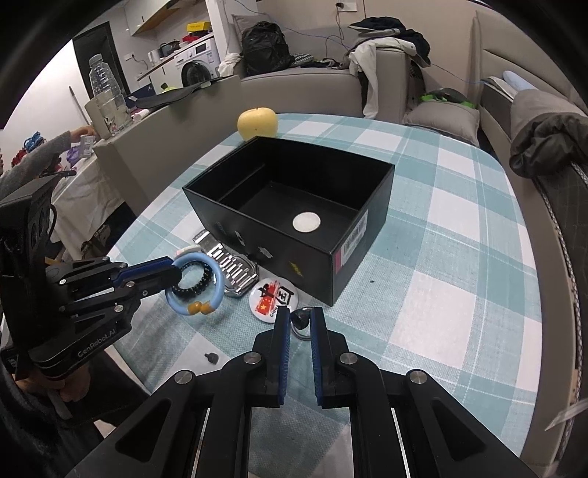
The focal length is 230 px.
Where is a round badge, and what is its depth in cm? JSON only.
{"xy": [272, 292], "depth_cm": 19.3}
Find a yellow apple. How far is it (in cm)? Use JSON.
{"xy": [258, 121], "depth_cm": 33.7}
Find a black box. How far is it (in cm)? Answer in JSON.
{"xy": [250, 196], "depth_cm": 28.2}
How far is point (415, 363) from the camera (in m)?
0.145
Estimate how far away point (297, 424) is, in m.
0.130
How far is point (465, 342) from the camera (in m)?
0.144
